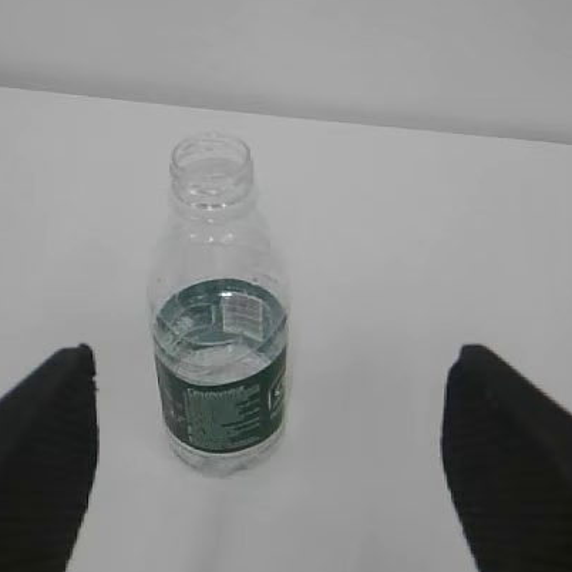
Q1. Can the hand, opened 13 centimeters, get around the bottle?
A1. yes

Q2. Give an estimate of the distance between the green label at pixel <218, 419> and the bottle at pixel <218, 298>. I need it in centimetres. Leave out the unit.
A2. 6.5

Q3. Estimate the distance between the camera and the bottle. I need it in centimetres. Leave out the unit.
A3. 26.9

